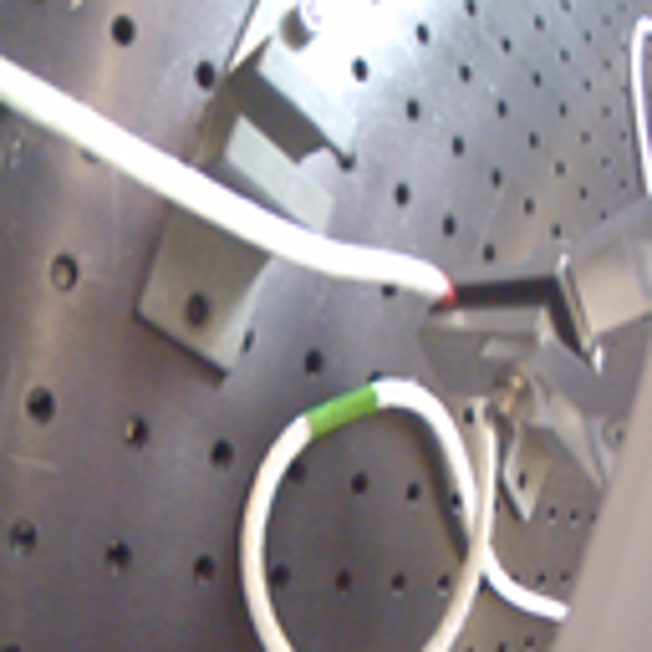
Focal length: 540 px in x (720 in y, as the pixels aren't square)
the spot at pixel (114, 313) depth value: 12 cm
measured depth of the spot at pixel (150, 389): 13 cm
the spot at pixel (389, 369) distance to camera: 17 cm
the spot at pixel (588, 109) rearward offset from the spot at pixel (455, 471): 7 cm
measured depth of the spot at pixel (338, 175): 16 cm
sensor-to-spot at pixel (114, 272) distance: 12 cm
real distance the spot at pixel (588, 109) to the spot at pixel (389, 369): 18 cm
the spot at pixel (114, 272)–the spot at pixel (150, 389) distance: 2 cm
